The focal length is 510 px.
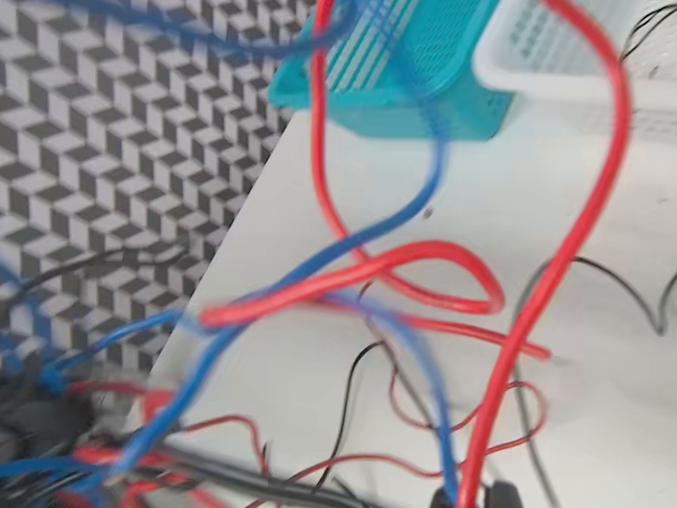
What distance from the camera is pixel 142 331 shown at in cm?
73.9

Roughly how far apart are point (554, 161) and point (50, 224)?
56.9cm

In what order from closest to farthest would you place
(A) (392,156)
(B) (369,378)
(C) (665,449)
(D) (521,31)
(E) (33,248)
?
1. (C) (665,449)
2. (D) (521,31)
3. (B) (369,378)
4. (A) (392,156)
5. (E) (33,248)

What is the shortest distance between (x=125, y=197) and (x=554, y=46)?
21.60 inches

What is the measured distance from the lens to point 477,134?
1.554 ft

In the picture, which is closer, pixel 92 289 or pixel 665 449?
pixel 665 449

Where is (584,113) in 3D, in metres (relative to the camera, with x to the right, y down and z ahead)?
(0.199, -0.106, 0.370)

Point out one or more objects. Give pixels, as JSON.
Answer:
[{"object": "red cable", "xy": [623, 118]}, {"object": "blue cable", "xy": [445, 441]}]

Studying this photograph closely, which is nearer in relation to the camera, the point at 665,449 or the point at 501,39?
the point at 665,449

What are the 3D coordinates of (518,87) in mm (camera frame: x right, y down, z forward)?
(127, -109, 329)

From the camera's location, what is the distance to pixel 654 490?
0.257 metres

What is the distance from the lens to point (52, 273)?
0.676 m

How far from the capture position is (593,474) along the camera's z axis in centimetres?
28.6

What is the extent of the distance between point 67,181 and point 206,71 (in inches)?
8.36

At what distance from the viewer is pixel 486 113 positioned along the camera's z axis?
45.3 centimetres

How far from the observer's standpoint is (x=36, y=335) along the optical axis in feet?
2.234

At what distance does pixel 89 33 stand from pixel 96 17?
0.019m

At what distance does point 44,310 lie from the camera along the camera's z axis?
679 mm
